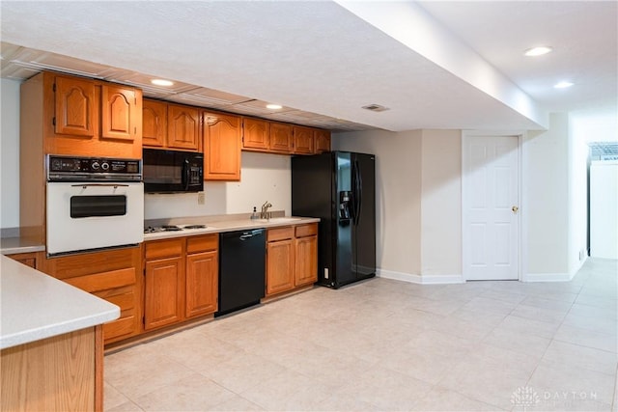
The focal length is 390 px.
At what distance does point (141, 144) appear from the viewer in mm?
3211

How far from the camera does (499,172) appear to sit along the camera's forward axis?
17.6 feet

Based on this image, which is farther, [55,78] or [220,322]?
[220,322]

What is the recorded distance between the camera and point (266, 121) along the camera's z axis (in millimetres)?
4676

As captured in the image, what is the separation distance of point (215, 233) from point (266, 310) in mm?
1016

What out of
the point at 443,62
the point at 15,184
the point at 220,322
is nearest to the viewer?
the point at 443,62

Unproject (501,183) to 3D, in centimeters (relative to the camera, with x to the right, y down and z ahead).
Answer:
(265, -31, 536)

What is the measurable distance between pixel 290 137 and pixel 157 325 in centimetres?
275

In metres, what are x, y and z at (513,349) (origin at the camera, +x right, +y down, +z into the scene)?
(1.63, 1.15, 3.12)

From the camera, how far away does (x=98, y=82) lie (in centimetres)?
295

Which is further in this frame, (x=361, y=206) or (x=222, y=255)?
(x=361, y=206)

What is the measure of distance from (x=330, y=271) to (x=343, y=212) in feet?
2.55

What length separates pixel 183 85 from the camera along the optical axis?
316 cm

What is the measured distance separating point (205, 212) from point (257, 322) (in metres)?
1.40

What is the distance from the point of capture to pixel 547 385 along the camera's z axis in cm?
256

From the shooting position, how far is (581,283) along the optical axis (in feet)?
17.3

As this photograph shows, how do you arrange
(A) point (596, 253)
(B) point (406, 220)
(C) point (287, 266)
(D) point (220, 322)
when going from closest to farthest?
(D) point (220, 322) → (C) point (287, 266) → (B) point (406, 220) → (A) point (596, 253)

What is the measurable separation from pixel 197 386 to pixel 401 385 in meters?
1.35

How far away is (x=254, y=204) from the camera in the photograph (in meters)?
4.99

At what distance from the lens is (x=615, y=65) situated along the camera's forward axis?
3141 millimetres

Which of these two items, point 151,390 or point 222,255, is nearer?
point 151,390

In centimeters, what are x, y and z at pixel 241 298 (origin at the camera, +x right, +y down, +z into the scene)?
(-70, 96, 405)

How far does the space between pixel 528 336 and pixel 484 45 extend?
8.06ft
